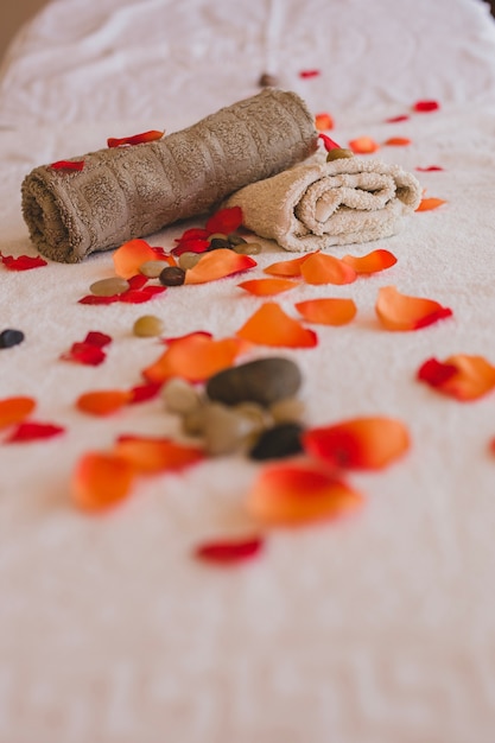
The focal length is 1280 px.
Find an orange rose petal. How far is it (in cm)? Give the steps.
Location: (299, 495)
Edges: (248, 495), (363, 499)
Span in the image = √((363 - 248)² + (499 - 495)²) = 115 px
Actual span ≈ 6.0 cm
Distance = focal length × actual span / span in the image = 1280 × 6.0 / 115 = 66.8 cm
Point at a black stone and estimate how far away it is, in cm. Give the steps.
Location: (255, 382)
Edges: (207, 389), (300, 375)
Span in the image = √((300 - 207)² + (389 - 375)²) = 94 px
Actual span ≈ 5.5 cm
Distance = focal length × actual span / span in the image = 1280 × 5.5 / 94 = 74.9 cm
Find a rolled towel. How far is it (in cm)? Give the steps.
Location: (164, 177)
Edges: (29, 229), (313, 120)
Span in the image = √((313 - 29)² + (229 - 120)²) = 304 px
Actual span ≈ 25.4 cm
Distance = focal length × actual span / span in the image = 1280 × 25.4 / 304 = 106.9 cm
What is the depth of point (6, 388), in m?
0.81
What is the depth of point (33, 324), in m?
0.91
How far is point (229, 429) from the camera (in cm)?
70.9
